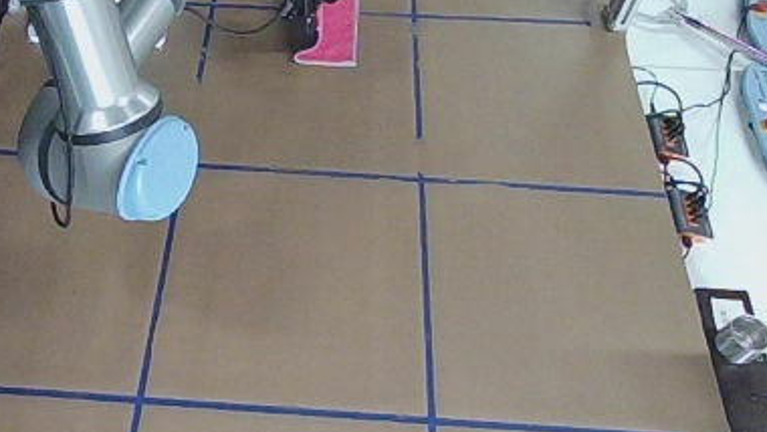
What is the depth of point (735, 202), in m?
1.337
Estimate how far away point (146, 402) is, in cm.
101.9
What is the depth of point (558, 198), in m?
1.216
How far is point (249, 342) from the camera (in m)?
1.068
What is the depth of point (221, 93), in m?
1.345
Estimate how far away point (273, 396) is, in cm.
102.2
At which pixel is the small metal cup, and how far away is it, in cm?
(741, 340), 107.9 cm
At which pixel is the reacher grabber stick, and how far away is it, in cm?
(679, 13), 159.5 cm
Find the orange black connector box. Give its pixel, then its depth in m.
(667, 130), 1.374 m
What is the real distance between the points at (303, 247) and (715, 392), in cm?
61.5
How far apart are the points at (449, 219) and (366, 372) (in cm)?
29.6
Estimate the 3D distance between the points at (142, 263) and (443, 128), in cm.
56.5
